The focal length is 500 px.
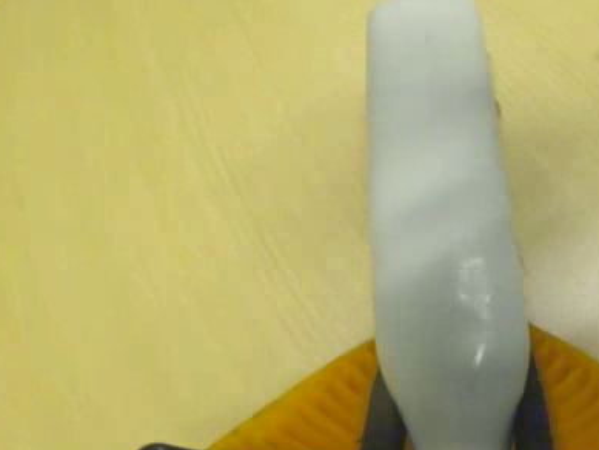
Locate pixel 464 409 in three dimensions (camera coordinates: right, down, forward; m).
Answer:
(0.035, 0.053, 0.111)

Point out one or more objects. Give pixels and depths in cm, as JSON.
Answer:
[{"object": "broom", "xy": [444, 171], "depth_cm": 12.5}]

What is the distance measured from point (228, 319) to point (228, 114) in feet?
0.31

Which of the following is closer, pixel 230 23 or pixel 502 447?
pixel 502 447

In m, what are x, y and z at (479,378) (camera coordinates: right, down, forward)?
(0.040, 0.044, 0.111)

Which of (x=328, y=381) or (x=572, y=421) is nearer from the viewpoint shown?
(x=572, y=421)

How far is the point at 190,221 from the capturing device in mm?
201

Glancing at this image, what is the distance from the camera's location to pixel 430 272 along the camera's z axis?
0.393 ft

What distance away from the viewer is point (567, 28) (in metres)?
0.16

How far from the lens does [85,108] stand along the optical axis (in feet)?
0.81

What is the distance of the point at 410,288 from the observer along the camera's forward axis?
0.12 m

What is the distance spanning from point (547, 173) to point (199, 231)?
13.3cm

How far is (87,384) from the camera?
0.657ft

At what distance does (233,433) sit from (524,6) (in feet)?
0.67

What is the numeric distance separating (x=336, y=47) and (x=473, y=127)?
0.10 metres

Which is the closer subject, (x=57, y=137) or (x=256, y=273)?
(x=256, y=273)

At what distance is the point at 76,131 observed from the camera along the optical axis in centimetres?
24.3

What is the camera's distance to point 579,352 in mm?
120
